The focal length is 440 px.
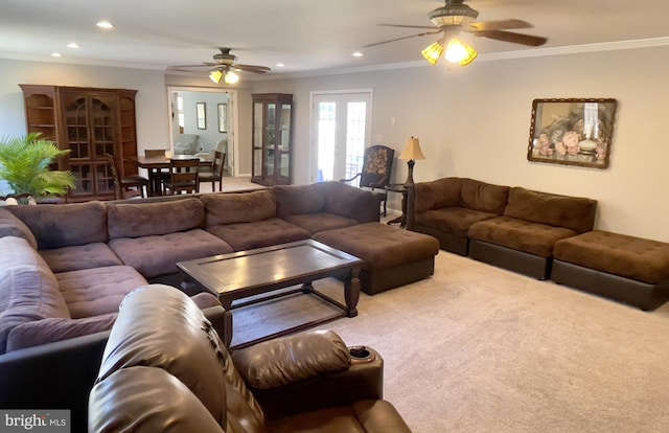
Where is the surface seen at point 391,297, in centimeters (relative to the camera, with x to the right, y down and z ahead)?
(50, 72, 391)

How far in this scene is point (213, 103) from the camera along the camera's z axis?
437 inches

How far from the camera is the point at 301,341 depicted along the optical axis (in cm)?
174

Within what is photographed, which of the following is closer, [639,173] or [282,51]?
[639,173]

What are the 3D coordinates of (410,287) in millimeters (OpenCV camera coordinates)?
(713, 663, 4156)

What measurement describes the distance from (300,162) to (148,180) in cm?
311

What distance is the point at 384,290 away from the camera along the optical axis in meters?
4.01

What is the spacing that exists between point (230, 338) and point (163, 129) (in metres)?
6.45

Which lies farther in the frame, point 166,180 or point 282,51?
point 166,180

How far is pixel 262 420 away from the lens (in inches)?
56.9

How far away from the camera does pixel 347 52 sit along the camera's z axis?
5.66 metres

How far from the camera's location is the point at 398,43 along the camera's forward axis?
4.81 metres

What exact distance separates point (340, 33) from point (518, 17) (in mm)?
1675

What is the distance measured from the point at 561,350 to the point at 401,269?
147cm

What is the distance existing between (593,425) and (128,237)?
12.0 ft

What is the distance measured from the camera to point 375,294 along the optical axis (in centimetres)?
395

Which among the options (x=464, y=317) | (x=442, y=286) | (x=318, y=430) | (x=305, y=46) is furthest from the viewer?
(x=305, y=46)

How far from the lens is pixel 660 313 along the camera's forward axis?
3740 millimetres

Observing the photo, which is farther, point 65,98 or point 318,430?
point 65,98

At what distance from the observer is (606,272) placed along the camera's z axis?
12.9ft

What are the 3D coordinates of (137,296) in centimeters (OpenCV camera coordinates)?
(-61, 25, 136)

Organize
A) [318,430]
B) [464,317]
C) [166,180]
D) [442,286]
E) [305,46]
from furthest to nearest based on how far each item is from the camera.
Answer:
[166,180], [305,46], [442,286], [464,317], [318,430]

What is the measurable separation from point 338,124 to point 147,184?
337 centimetres
